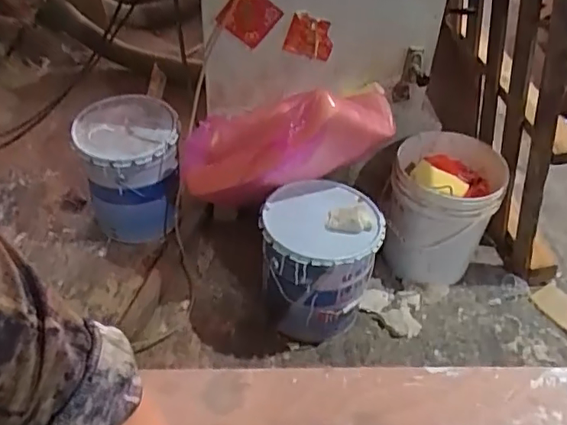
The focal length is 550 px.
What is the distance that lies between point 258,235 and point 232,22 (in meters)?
0.591

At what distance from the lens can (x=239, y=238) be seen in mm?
1663

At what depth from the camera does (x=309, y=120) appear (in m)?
1.320

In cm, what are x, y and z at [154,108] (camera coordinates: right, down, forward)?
(-39.0, -31.6, 167.7)

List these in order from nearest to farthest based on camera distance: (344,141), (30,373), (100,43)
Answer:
1. (30,373)
2. (344,141)
3. (100,43)

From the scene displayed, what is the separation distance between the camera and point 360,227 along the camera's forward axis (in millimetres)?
1344

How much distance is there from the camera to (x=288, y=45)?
57.00 inches

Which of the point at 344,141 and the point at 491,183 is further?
the point at 491,183

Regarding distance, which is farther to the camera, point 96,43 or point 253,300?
point 96,43

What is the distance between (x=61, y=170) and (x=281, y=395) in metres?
1.698

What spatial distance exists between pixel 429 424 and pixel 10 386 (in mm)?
436

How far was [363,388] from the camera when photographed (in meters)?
0.599

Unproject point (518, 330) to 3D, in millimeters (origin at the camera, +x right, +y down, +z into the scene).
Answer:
(650, 327, 1531)

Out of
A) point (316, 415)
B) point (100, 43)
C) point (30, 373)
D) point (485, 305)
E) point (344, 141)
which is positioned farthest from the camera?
point (100, 43)

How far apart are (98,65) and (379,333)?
6.426 ft

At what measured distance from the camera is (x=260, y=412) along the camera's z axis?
58.4cm

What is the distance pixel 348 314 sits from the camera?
1447 mm

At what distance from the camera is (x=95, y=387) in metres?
0.300

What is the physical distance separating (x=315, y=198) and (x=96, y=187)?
26.77 inches

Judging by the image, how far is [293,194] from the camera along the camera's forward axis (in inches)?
55.93

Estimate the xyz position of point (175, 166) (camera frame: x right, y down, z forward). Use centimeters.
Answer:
(-32.4, -13.9, 165.9)

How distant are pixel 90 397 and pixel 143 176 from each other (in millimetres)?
1339
